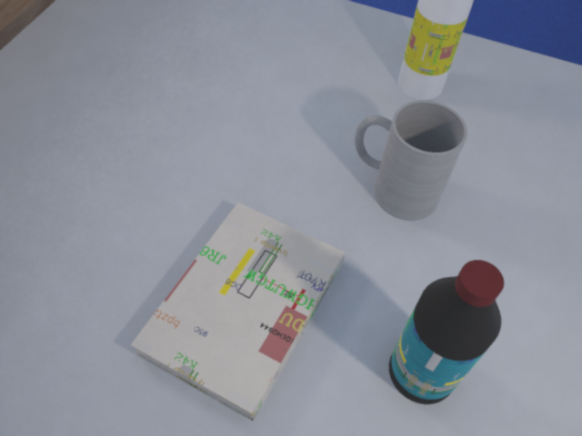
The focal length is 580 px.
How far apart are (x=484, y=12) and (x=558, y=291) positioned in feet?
5.767

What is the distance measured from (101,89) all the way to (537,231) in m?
0.551

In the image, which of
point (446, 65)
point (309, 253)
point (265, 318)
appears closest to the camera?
point (265, 318)

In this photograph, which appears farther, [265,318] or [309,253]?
[309,253]

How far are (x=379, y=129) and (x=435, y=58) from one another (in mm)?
106

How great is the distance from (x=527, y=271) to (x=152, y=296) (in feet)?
1.272

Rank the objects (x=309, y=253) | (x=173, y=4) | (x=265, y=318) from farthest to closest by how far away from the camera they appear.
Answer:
(x=173, y=4) → (x=309, y=253) → (x=265, y=318)

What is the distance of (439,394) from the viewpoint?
0.498m

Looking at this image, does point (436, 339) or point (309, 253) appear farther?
point (309, 253)

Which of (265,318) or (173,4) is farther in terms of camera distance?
(173,4)

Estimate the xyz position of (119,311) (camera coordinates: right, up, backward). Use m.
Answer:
(-0.166, -0.090, -0.557)

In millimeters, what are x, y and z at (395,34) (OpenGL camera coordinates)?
(149, 263, -825)

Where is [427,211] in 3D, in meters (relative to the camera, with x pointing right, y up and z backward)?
(0.149, 0.007, -0.629)

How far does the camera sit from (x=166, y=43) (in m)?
0.790

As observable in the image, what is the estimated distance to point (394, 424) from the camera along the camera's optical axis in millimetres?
507

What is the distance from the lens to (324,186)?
0.658m

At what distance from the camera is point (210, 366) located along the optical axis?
509 mm

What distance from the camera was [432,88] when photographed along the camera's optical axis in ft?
2.409

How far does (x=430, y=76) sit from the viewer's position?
0.717 m

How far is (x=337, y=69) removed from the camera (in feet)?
2.543

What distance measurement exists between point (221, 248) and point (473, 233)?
0.899ft

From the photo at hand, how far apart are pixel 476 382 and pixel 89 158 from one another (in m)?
0.479

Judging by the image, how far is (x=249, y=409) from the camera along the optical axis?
0.489 metres
